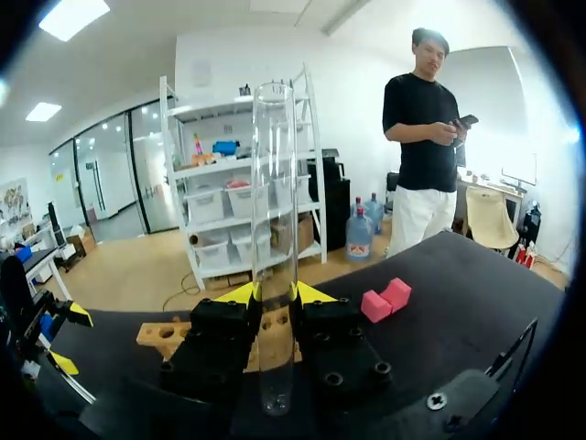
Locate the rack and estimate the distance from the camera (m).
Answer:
[165,334], 0.173 m

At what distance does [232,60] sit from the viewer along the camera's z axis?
4.698ft

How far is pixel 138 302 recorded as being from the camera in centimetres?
130.3

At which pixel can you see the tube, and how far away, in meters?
(275, 229), 0.095 meters

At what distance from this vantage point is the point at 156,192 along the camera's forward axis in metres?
2.86

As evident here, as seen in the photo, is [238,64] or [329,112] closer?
[238,64]

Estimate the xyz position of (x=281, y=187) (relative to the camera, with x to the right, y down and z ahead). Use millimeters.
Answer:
(0, -13, 97)

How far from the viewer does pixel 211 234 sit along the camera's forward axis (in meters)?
1.66

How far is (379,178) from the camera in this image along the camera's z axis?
222.1 cm

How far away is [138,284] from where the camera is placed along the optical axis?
154.8 centimetres

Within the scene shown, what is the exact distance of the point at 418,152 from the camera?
0.64 m

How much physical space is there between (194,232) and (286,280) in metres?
1.41

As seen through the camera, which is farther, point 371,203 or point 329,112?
point 371,203

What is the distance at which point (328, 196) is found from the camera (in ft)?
5.72

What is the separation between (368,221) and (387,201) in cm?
25.1

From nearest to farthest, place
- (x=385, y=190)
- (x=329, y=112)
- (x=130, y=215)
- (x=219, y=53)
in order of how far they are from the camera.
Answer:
(x=219, y=53)
(x=329, y=112)
(x=385, y=190)
(x=130, y=215)

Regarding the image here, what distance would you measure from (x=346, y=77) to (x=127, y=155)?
3.57m

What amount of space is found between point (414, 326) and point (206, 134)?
1895 millimetres

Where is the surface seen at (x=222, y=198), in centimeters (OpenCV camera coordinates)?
(-44.1, -11.3, 142.5)
